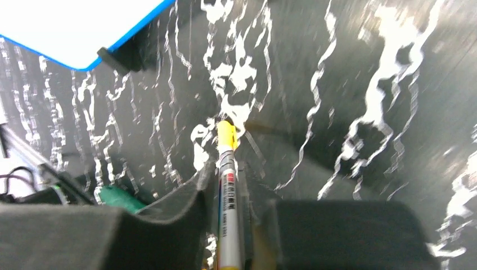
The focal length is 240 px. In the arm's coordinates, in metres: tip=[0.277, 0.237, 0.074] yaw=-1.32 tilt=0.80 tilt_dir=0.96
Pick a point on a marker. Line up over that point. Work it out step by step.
Marker: at (226, 160)
Going straight down, the gripper lands at: (226, 165)
Offset right in the picture ≈ -0.005 m
Offset up in the picture ≈ 0.000 m
Picture right, in the arm's axes = (cos(yaw), sin(yaw)) = (cos(-1.32), sin(-1.32)) = (0.248, -0.969)
Picture up, in the arm's axes = (-sin(yaw), cos(yaw)) = (0.969, 0.248)
Move = offset right · picture right + offset up · picture up = -0.005 · (0.248, -0.969) + 0.000 · (0.969, 0.248) = (-0.001, 0.005) m
Target = tip + move = (0.277, 0.237) + (-0.001, 0.005) = (0.276, 0.242) m
Length of the move = √((-0.001)² + 0.005²) = 0.005 m
Lined up to begin with (within 0.02 m)? 0.005 < 0.02, so yes
